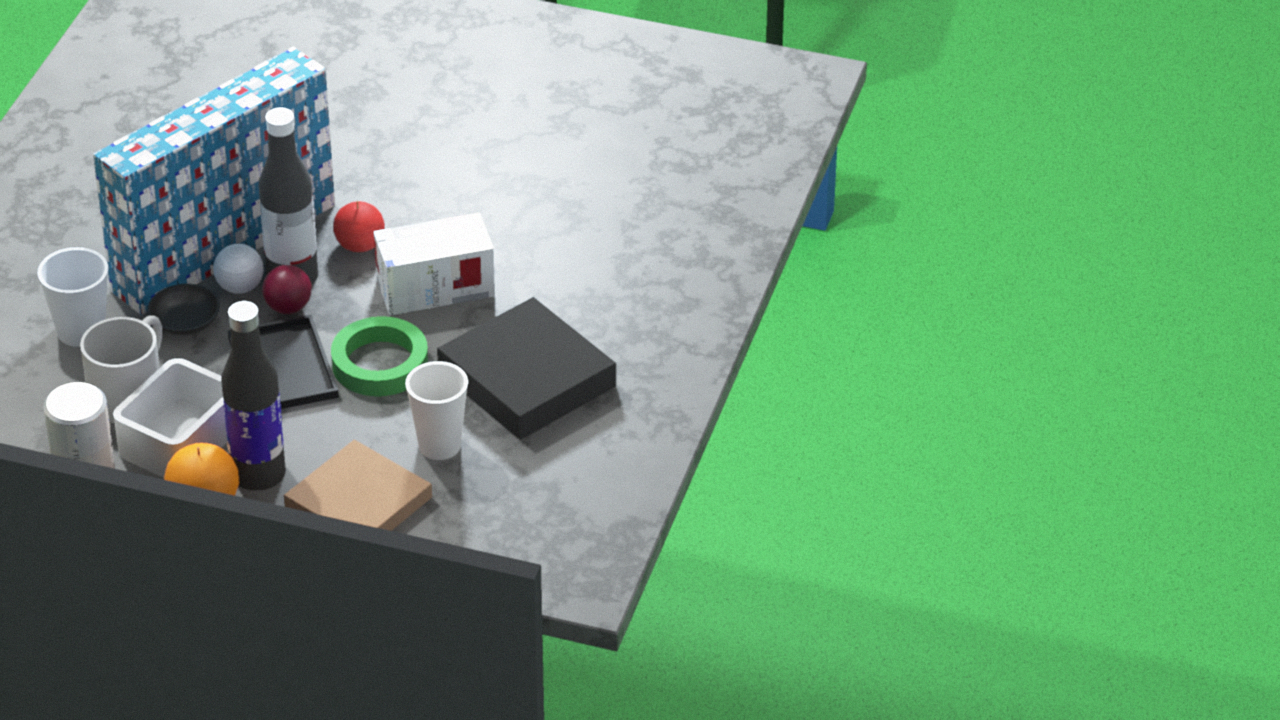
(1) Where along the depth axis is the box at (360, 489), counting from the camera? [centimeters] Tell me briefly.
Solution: Somewhere near 376 cm.
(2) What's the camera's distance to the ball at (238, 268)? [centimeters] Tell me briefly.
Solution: It's 400 cm away.
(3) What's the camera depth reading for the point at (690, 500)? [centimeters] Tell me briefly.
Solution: About 511 cm.
